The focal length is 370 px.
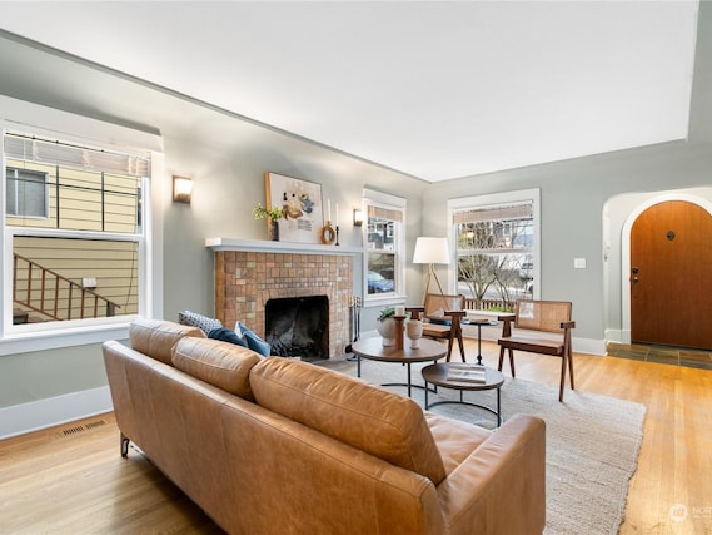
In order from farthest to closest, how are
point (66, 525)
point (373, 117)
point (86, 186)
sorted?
point (373, 117), point (86, 186), point (66, 525)

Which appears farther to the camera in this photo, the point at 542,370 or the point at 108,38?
the point at 542,370

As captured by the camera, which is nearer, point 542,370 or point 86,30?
point 86,30

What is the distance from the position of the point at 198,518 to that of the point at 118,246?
226 centimetres

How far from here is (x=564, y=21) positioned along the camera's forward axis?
2.08 metres

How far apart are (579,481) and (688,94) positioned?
3102 mm

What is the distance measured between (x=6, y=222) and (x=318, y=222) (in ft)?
8.87

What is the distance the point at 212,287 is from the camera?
344cm

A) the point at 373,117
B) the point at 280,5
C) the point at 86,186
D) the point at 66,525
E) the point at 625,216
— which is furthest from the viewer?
the point at 625,216

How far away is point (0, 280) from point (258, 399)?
7.46ft

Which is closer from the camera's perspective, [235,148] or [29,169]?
[29,169]

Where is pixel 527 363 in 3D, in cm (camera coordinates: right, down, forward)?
(196, 110, 414)

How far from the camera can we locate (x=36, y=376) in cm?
253

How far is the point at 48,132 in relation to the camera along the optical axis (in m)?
2.53

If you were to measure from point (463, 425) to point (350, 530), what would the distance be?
0.76m

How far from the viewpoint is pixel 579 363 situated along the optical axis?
4.16 m

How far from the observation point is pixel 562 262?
4827 mm

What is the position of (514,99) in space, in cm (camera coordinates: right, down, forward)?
(133, -140, 303)

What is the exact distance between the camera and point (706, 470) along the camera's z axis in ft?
6.46

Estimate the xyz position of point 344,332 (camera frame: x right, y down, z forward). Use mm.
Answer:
(-136, 806, 4522)

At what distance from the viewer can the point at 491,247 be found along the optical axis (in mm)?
5573

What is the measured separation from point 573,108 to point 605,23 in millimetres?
1225

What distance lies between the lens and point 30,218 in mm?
2578
